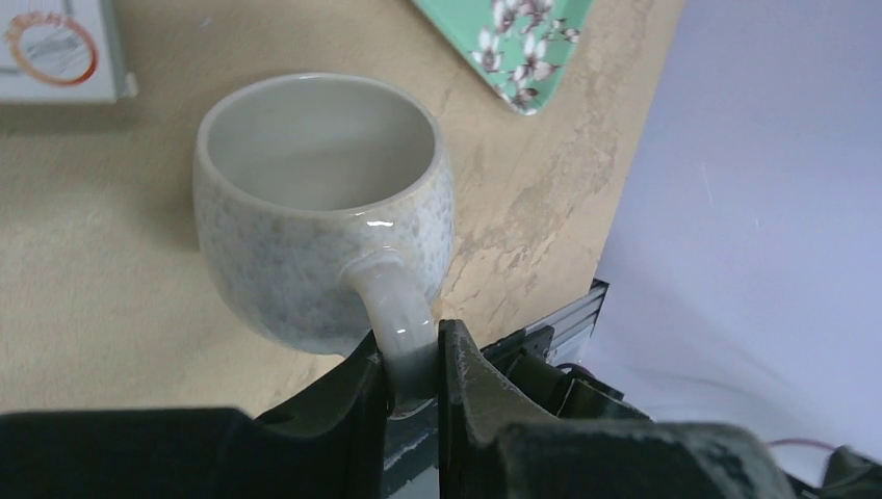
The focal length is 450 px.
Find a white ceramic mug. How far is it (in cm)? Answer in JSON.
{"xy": [322, 177], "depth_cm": 21.6}
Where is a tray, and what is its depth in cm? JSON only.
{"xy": [513, 36], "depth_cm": 31.1}
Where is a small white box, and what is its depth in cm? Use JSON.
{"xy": [62, 67], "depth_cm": 11.6}
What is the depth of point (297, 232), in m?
0.124
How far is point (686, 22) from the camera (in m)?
0.609
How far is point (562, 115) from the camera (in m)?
0.420
